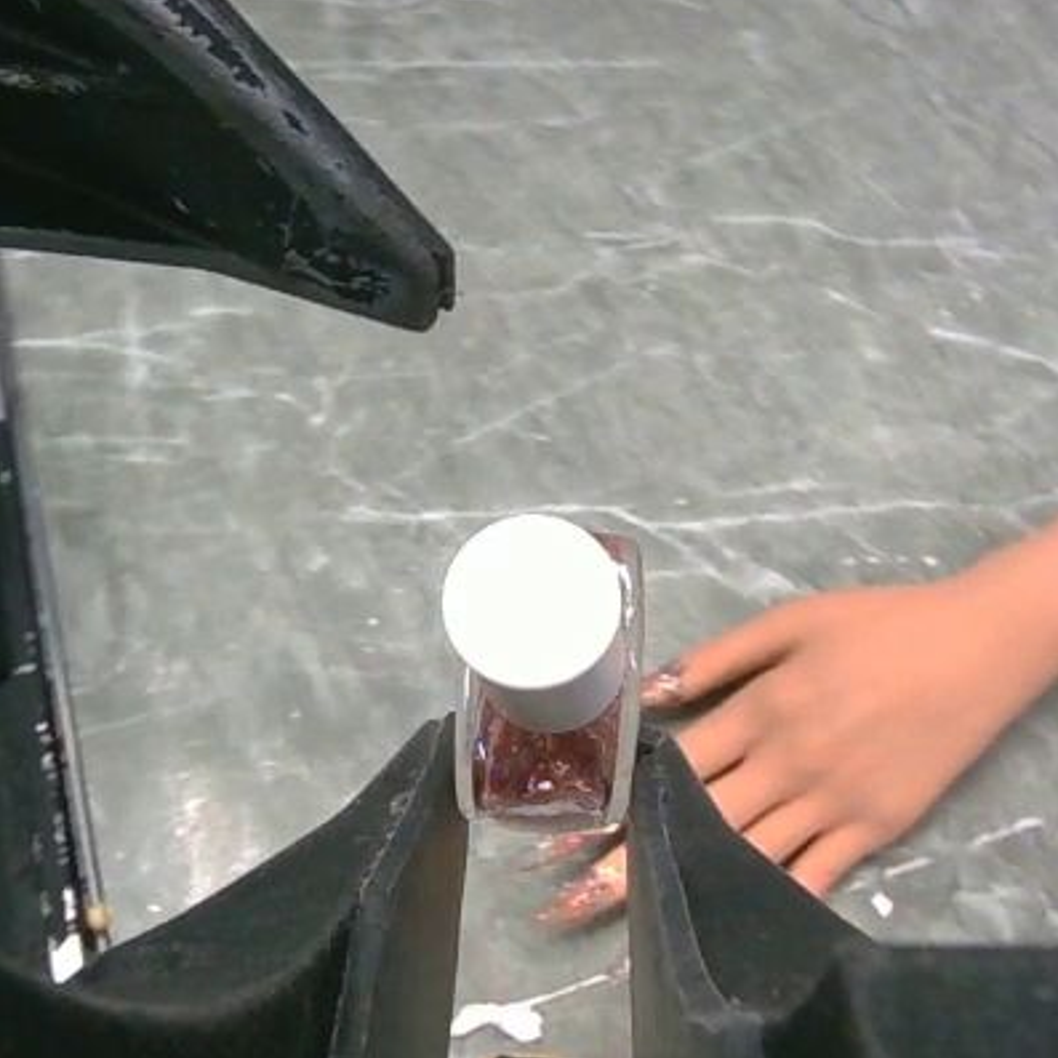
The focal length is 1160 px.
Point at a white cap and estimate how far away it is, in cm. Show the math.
Pixel: (529, 595)
Opposite edges: (446, 623), (622, 623)
Size in the image = 622 - 446 = 176 px
Actual size ~ 1.5 cm
Depth = focal length * actual size / size in the image = 1160 * 1.5 / 176 = 9.9 cm
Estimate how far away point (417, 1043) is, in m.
0.105
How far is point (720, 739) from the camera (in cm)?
38.5
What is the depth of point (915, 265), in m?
0.481
